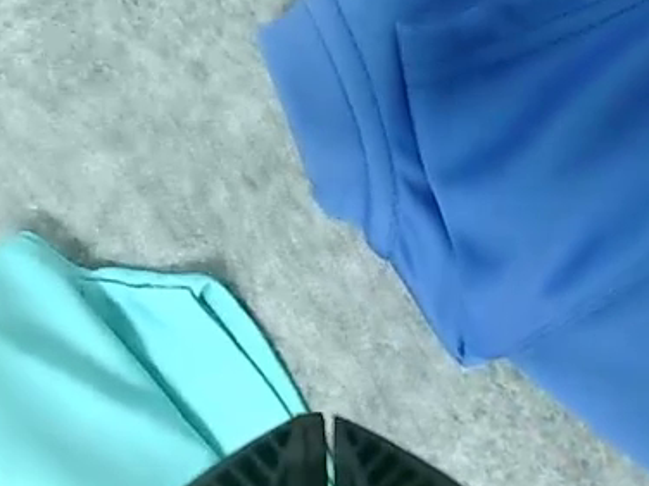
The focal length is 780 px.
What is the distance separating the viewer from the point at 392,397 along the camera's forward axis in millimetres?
244

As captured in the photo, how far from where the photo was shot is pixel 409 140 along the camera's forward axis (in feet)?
0.729

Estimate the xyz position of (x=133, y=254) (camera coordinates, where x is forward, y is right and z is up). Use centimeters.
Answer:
(26.0, -6.2, -0.4)

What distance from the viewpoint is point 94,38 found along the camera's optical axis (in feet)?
0.849

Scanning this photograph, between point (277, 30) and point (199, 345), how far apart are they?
0.100 meters

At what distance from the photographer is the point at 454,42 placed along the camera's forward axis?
0.216 metres

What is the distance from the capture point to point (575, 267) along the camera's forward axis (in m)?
0.213

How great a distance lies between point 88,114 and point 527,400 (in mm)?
167

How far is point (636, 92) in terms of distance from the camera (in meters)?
0.210

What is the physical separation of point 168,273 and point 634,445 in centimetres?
15.4

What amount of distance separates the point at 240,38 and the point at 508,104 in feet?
0.280

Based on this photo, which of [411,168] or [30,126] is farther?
[30,126]

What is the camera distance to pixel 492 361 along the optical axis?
0.235m

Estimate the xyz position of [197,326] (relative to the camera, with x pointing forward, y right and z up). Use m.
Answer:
(0.250, -0.040, -0.027)

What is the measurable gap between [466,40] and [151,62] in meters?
0.101

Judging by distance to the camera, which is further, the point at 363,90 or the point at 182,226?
the point at 182,226

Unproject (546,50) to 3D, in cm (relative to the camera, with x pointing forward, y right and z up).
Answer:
(21.6, 6.1, 5.3)

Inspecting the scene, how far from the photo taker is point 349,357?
0.246 m

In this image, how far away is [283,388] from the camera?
24.9 centimetres

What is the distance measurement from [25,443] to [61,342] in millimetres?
32

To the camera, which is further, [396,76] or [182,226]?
[182,226]
